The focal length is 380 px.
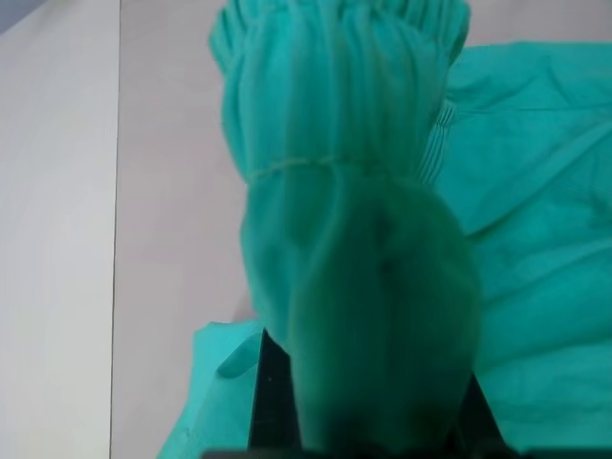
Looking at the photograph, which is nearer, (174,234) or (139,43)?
(174,234)

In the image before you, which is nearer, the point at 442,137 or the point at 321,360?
the point at 321,360

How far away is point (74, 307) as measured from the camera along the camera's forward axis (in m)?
0.290

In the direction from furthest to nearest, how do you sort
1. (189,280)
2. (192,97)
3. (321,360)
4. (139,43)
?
(139,43) > (192,97) > (189,280) > (321,360)

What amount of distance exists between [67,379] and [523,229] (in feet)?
1.021

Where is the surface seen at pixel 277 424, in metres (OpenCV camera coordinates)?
(-0.004, 0.035, 0.067)

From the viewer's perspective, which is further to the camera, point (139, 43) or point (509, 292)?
point (139, 43)

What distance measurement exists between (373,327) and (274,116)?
48 mm

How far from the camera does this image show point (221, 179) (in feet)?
0.904

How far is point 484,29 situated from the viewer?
0.755ft

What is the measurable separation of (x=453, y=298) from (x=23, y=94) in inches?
23.13

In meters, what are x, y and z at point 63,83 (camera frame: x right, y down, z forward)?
(-0.285, -0.175, 0.441)

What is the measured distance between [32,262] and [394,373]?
0.373m

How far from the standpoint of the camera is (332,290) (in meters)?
0.070

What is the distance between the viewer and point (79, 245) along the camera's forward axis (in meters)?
0.315

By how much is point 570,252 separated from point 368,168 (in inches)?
5.53

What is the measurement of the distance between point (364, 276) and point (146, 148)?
12.05 inches

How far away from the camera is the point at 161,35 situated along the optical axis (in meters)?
0.392

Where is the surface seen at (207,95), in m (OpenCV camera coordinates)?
(-0.081, -0.116, 0.320)

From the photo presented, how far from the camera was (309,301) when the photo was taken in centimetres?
7.0

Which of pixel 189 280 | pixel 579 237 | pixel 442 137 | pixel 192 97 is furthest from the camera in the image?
pixel 192 97

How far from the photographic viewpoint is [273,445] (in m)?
0.063

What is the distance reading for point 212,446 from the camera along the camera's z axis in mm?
147
